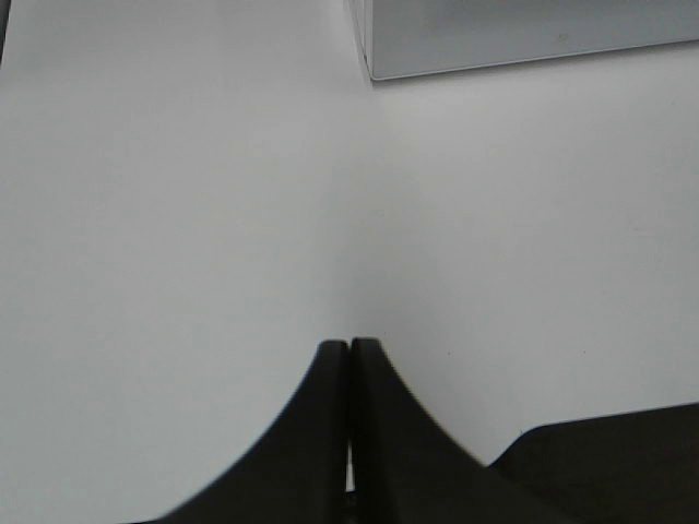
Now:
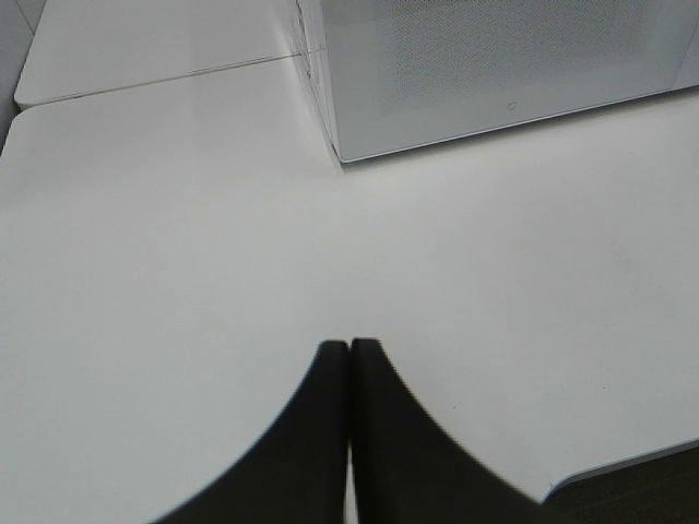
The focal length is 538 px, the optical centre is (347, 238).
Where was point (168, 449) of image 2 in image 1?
[199, 360]
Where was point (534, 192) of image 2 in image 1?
[565, 139]
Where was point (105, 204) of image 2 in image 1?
[126, 95]
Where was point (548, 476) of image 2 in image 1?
[521, 422]
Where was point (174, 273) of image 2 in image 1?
[199, 185]
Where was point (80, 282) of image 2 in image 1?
[107, 183]
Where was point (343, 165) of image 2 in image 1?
[374, 82]
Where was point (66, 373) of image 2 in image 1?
[101, 278]
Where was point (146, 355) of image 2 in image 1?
[176, 269]
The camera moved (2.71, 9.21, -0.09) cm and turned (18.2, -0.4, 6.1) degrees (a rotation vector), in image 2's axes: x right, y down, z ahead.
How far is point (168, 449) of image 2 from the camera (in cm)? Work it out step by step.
Match in image 1: (199, 360)
Lens distortion: small
With the camera's turn undone = (199, 360) rotated by (-18.2, 0.4, -6.1) degrees = (208, 578)
Shift in y = 578 − 449 = 129 px
Pixels from centre = 578 − 238 = 340 px
Depth = (focal length × move down − pixels from centre × move ahead) / shift = (538 × 9.21 − 340 × (-0.09)) / 129 = (4954.98 − (-30.6)) / 129 = 4985.58 / 129 = 38.6 cm
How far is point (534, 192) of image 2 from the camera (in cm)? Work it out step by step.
Match in image 1: (565, 139)
Lens distortion: small
With the camera's turn undone = (565, 139) rotated by (-18.2, 0.4, -6.1) degrees = (564, 288)
Shift in y = 288 − 192 = 96 px
Pixels from centre = 288 − 238 = 50 px
Depth = (focal length × move down − pixels from centre × move ahead) / shift = (538 × 9.21 − 50 × (-0.09)) / 96 = (4954.98 − (-4.5)) / 96 = 4959.48 / 96 = 51.7 cm
